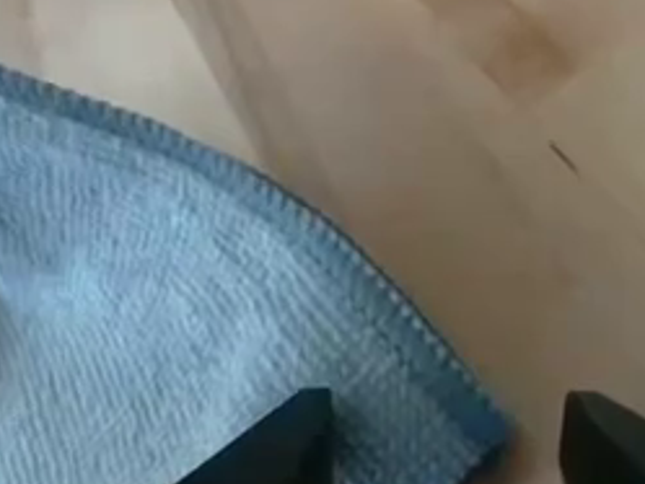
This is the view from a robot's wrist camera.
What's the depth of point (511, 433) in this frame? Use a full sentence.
Relative to the camera, point (511, 433) sits at a depth of 11.4 cm.
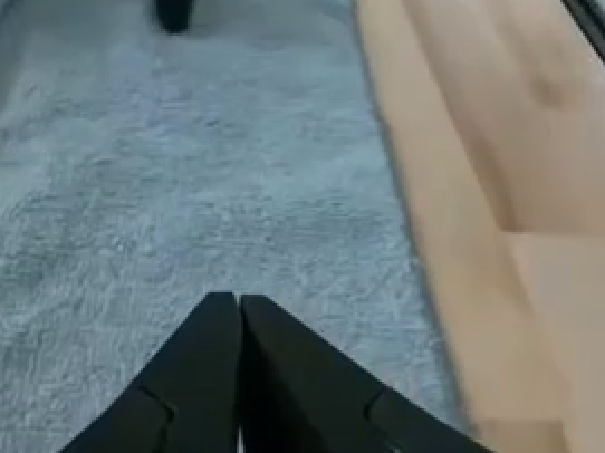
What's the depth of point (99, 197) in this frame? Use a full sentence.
Relative to the camera, point (99, 197) sits at a depth of 22.8 cm.
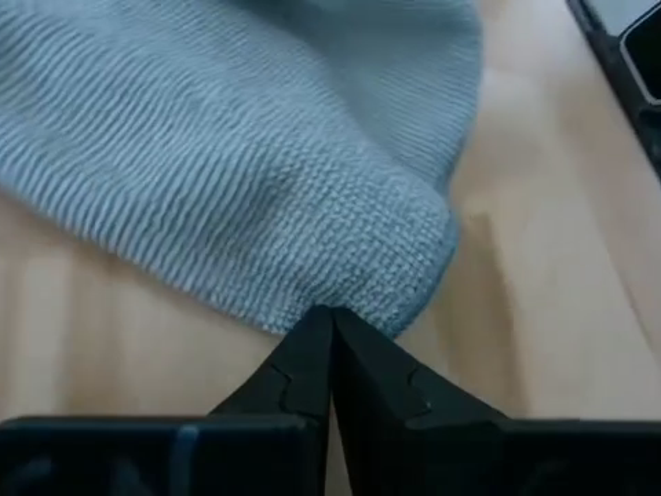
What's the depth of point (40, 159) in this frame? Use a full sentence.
Relative to the camera, point (40, 159) sits at a depth of 9.5 cm.
